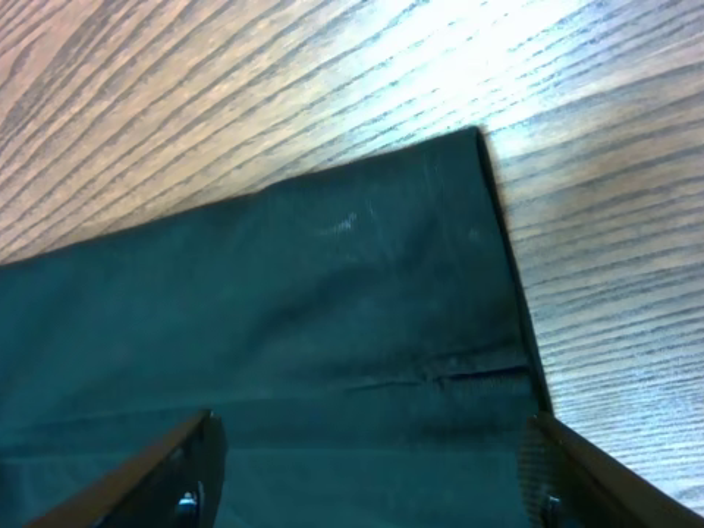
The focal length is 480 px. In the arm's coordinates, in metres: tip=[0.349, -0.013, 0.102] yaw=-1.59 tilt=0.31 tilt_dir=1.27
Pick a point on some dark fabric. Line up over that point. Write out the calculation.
Dark fabric: at (307, 308)
Where the gripper would land: (450, 263)
Error right in the image ≈ -0.064 m
Error up in the image ≈ -0.030 m
Image right, in the arm's axes = (cos(yaw), sin(yaw)) = (cos(-1.59), sin(-1.59)) = (-0.019, -1.000)
Image up, in the arm's axes = (-sin(yaw), cos(yaw)) = (1.000, -0.019)
Move = error right · image right + error up · image up = -0.064 · (-0.019, -1.000) + (-0.030) · (1.000, -0.019) = (-0.029, 0.065) m
New position = tip + move = (0.349, -0.013) + (-0.029, 0.065) = (0.320, 0.052) m
Length of the move = √((-0.029)² + 0.065²) = 0.071 m
Lined up before the move (within 0.02 m)? 0.071 ≥ 0.02, so no
